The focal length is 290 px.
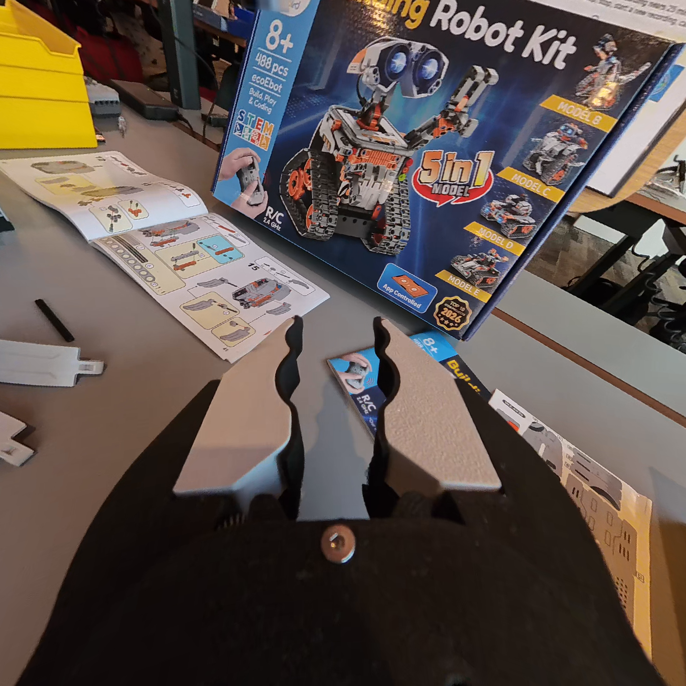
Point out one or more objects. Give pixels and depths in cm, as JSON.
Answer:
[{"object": "large blue kit box", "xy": [408, 148], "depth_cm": 23.9}, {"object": "small blue booklet", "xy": [356, 382], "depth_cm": 22.4}, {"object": "open instruction manual", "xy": [167, 252], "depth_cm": 26.7}, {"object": "printed sheet", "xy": [586, 493], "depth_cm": 21.0}, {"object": "short black axle", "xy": [55, 320], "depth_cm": 19.8}]

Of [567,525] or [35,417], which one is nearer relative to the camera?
[567,525]

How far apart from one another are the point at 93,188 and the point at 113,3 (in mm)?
3175

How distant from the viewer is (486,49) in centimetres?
20.7

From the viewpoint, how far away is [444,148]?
0.229 meters

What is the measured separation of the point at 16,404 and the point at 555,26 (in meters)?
0.407

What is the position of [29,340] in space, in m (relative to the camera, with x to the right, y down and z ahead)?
(-0.205, -0.002, 0.188)

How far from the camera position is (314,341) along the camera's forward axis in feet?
0.816

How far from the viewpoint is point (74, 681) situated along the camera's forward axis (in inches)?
1.46

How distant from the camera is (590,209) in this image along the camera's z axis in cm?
26.9

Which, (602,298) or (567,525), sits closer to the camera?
(567,525)

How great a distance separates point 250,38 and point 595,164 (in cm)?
31.7

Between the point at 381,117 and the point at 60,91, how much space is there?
0.370 m

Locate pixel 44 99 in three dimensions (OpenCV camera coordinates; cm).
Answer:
(-33.1, -27.0, 31.9)

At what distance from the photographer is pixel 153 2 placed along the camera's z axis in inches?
70.23

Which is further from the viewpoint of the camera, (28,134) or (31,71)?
(28,134)

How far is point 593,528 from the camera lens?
0.194m

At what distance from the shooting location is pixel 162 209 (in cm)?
30.5
